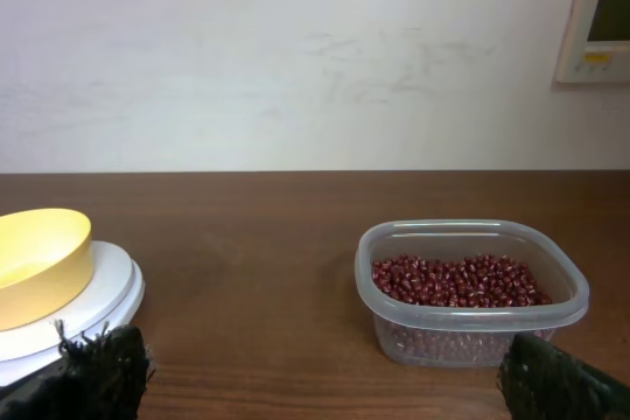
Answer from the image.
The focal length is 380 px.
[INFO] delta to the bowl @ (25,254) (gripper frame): left 28.0 centimetres / down 10.9 centimetres / forward 22.1 centimetres
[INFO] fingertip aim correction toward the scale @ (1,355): left 23.5 centimetres / down 13.6 centimetres
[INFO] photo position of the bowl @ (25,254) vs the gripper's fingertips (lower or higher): higher
